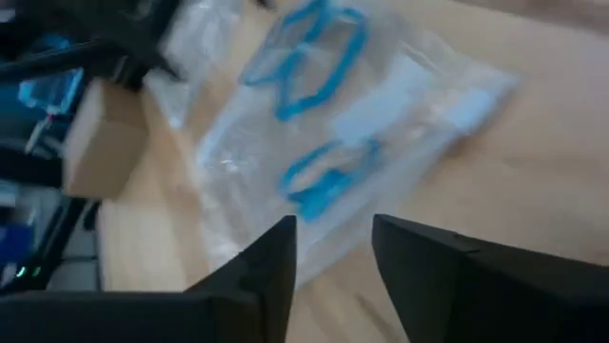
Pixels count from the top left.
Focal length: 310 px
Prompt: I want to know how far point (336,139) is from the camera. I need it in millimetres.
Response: approx. 156 millimetres

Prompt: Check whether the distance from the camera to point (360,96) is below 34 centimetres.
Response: yes

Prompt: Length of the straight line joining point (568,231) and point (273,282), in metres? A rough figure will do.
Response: approx. 0.08 metres

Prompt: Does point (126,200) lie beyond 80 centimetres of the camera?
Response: no

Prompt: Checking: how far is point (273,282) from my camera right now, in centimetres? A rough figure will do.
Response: approx. 7 centimetres

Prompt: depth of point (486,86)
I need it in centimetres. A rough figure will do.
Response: approx. 11 centimetres

